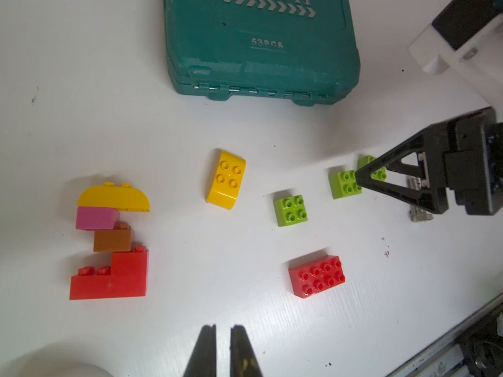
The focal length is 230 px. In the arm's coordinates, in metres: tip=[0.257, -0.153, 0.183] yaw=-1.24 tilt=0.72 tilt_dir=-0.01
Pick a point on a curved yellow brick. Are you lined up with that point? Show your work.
Curved yellow brick: at (124, 197)
Going straight down, the gripper lands at: (180, 287)
Error right in the picture ≈ -0.060 m
Error up in the picture ≈ 0.083 m
Picture right, in the arm's axes = (cos(yaw), sin(yaw)) = (cos(-1.24), sin(-1.24)) = (0.325, -0.946)
Picture up, in the arm's axes = (-sin(yaw), cos(yaw)) = (0.946, 0.325)
Move = error right × picture right + error up × picture up = -0.060 × (0.325, -0.946) + 0.083 × (0.946, 0.325) = (0.059, 0.084) m
Goal = tip + move = (0.257, -0.153) + (0.059, 0.084) = (0.316, -0.069) m
Length of the move = √(0.059² + 0.084²) = 0.103 m
Lined up (within 0.02 m)? 0.103 ≥ 0.02, so no
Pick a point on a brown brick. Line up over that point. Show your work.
Brown brick: at (110, 241)
Going straight down, the gripper lands at: (180, 287)
Error right in the picture ≈ -0.069 m
Error up in the picture ≈ 0.045 m
Picture right, in the arm's axes = (cos(yaw), sin(yaw)) = (cos(-1.24), sin(-1.24)) = (0.325, -0.946)
Picture up, in the arm's axes = (-sin(yaw), cos(yaw)) = (0.946, 0.325)
Move = error right × picture right + error up × picture up = -0.069 × (0.325, -0.946) + 0.045 × (0.946, 0.325) = (0.020, 0.080) m
Goal = tip + move = (0.257, -0.153) + (0.020, 0.080) = (0.277, -0.073) m
Length of the move = √(0.020² + 0.080²) = 0.082 m
Lined up to begin with (within 0.02 m)? 0.082 ≥ 0.02, so no
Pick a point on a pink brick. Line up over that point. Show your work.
Pink brick: at (94, 218)
Going straight down, the gripper lands at: (180, 287)
Error right in the picture ≈ -0.085 m
Error up in the picture ≈ 0.064 m
Picture right, in the arm's axes = (cos(yaw), sin(yaw)) = (cos(-1.24), sin(-1.24)) = (0.325, -0.946)
Picture up, in the arm's axes = (-sin(yaw), cos(yaw)) = (0.946, 0.325)
Move = error right × picture right + error up × picture up = -0.085 × (0.325, -0.946) + 0.064 × (0.946, 0.325) = (0.033, 0.101) m
Goal = tip + move = (0.257, -0.153) + (0.033, 0.101) = (0.290, -0.052) m
Length of the move = √(0.033² + 0.101²) = 0.106 m
Lined up to begin with (within 0.02 m)? 0.106 ≥ 0.02, so no
